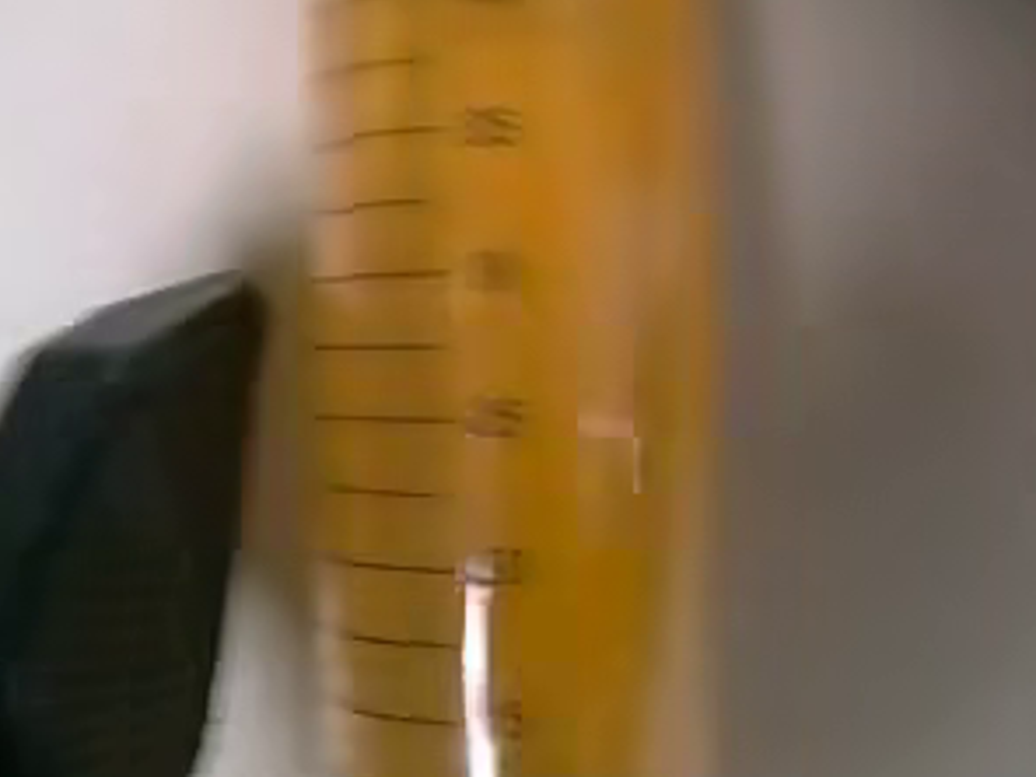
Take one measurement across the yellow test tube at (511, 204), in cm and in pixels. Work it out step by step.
True span ≈ 2.8 cm
Endpoints: (316, 204), (712, 204)
Span in pixels = 712 − 316 = 396 px
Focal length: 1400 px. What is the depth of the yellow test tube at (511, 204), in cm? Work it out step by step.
Distance from the camera = focal length × true span ÷ span in pixels = 1400 × 2.8 ÷ 396 = 9.9 cm
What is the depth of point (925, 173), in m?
0.117
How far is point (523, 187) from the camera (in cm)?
9.3
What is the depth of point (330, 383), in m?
0.093
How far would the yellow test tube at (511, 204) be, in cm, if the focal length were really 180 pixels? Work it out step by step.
Distance from the camera = focal length × true span ÷ span in pixels = 180 × 2.8 ÷ 396 = 1.3 cm
